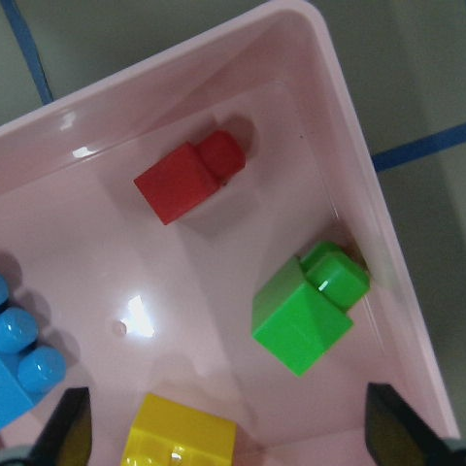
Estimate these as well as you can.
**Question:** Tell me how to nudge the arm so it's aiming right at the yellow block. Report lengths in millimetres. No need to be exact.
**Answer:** 24 millimeters to the left; 79 millimeters down.

